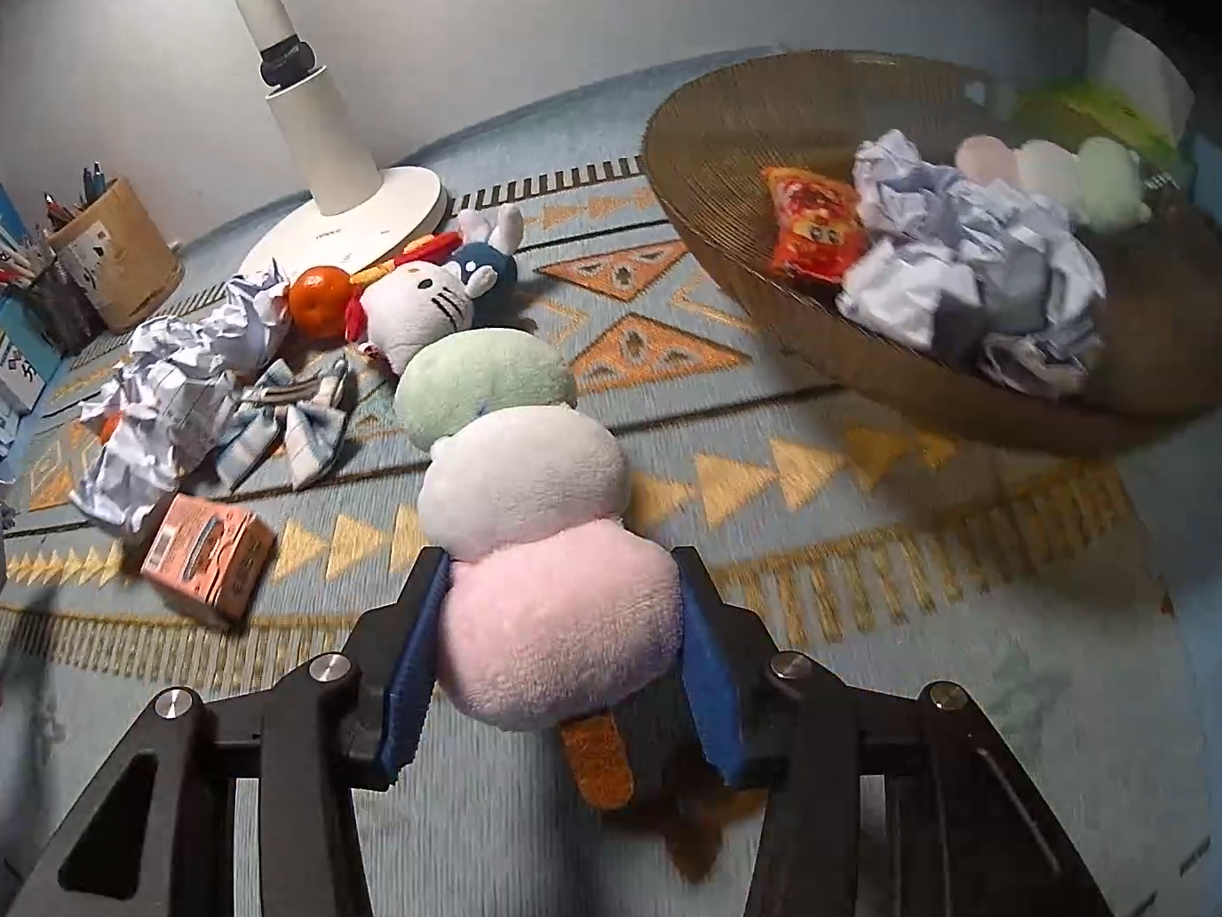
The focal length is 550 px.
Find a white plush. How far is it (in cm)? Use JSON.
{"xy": [534, 471], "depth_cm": 11.8}
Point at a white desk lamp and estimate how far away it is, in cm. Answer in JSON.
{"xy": [361, 214], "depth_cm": 33.2}
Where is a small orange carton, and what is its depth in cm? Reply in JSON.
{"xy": [208, 551], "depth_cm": 17.7}
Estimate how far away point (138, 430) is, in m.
0.200
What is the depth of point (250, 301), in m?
0.249
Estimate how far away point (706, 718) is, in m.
0.079
